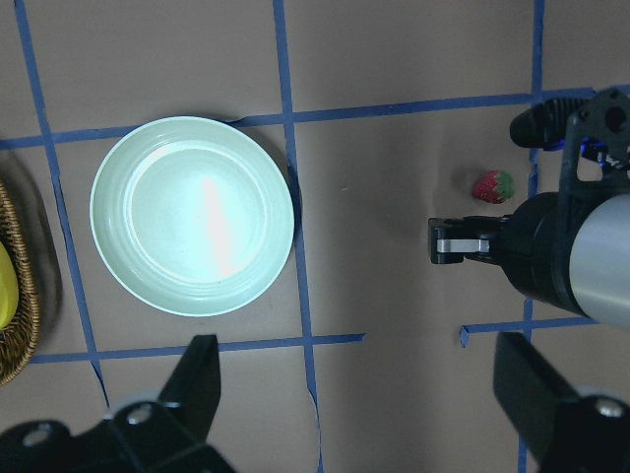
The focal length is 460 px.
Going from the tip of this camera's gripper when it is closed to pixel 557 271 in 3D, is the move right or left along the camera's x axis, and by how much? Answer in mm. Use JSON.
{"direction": "right", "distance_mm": 117}

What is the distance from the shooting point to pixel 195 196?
18.16 inches

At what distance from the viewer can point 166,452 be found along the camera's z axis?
0.273 ft

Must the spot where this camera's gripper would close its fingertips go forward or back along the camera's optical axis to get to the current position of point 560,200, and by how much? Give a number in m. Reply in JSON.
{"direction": "forward", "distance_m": 0.092}

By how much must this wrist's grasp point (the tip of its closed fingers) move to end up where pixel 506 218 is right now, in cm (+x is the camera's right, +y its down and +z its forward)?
(11.6, -5.0, 16.0)

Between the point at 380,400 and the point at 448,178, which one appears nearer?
the point at 448,178

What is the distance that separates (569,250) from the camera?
0.803 ft

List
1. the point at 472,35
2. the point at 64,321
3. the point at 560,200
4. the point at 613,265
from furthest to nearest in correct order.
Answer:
the point at 64,321 > the point at 472,35 > the point at 560,200 > the point at 613,265

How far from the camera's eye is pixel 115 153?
1.436 feet

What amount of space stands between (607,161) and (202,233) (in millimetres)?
357

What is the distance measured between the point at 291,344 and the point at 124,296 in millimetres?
187

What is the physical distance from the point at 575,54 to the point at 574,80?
23 millimetres

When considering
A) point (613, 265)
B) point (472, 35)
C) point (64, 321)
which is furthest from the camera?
point (64, 321)

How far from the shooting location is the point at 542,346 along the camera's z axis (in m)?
0.504

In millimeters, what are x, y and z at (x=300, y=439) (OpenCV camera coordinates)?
(-26, 238, 534)

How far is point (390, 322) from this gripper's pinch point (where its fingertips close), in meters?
0.349

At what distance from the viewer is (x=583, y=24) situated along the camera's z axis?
1.405 feet

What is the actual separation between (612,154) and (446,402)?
1.170 ft

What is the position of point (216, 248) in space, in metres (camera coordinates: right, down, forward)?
(-0.110, 0.014, 0.474)

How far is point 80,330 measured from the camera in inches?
19.84

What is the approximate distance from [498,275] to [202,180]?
32.1 centimetres

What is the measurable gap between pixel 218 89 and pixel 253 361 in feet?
0.950

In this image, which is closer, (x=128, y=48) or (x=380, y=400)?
(x=128, y=48)

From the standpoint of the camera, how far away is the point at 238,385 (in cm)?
51.8

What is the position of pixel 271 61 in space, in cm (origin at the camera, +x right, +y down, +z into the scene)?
(-5.0, -16.5, 43.7)

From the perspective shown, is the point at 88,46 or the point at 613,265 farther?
the point at 88,46

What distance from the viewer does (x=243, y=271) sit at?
476 mm
